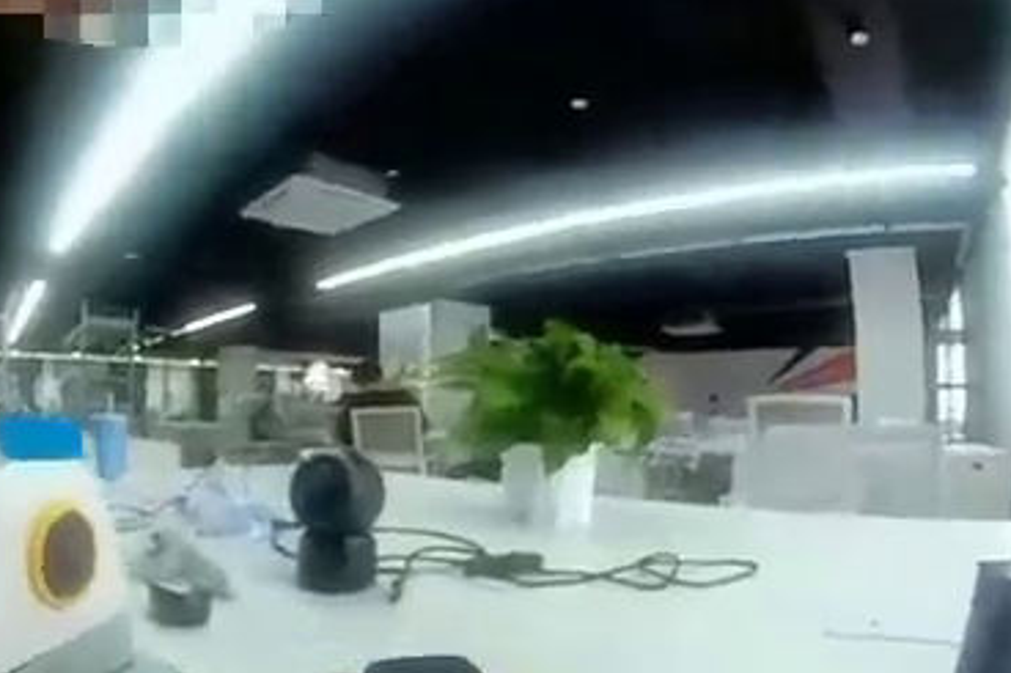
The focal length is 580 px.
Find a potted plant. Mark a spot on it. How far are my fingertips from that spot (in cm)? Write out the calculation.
Where the fingertips would meet: at (498, 643), depth ≈ 12.8 cm
Potted plant: at (561, 391), depth ≈ 81.9 cm
Forward = object depth - fingertip depth = 81.9 - 12.8 = 69.1 cm
Right of the fingertips ≈ 14.7 cm
Down from the fingertips ≈ -7.6 cm
Total distance = sqrt(forward^2 + right^2 + down^2) = sqrt(69.1^2 + 14.7^2 + (-7.6)^2) = 71.1 cm
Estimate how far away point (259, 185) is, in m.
3.745
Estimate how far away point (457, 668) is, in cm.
10.5
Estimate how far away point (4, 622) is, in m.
0.108
